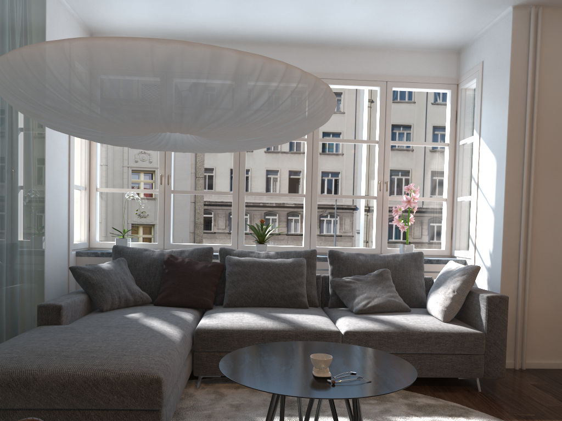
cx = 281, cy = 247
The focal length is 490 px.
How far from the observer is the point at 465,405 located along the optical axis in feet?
9.74

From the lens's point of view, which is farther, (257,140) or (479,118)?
(479,118)

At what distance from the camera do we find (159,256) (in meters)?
3.94

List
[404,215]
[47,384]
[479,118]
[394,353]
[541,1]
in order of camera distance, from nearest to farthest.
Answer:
[47,384] → [394,353] → [541,1] → [479,118] → [404,215]

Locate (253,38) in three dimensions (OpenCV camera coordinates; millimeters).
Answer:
(-254, -1914, 4443)

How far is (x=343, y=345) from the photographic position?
2473mm

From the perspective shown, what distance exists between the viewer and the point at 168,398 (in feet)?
7.50

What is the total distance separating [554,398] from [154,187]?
199ft

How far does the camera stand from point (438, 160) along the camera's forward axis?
51.8 meters

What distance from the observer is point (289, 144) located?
2314 inches

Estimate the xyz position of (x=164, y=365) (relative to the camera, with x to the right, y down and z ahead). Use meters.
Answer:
(-0.54, 0.55, 2.27)

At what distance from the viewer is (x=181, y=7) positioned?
386cm

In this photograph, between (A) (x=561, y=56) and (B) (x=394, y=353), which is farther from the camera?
(A) (x=561, y=56)

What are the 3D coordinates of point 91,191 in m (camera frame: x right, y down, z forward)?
(-1.75, -0.51, 4.50)

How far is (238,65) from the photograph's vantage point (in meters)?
1.60

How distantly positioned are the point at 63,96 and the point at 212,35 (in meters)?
3.05

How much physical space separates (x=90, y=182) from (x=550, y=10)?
4.08 m

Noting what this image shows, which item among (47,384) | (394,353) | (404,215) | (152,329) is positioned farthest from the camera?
(404,215)

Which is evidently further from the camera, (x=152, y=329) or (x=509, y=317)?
(x=509, y=317)

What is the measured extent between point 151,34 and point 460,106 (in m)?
2.94

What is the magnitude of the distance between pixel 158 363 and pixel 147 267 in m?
1.72

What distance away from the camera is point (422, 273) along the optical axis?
406 cm

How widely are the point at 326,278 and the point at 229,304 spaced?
0.89m
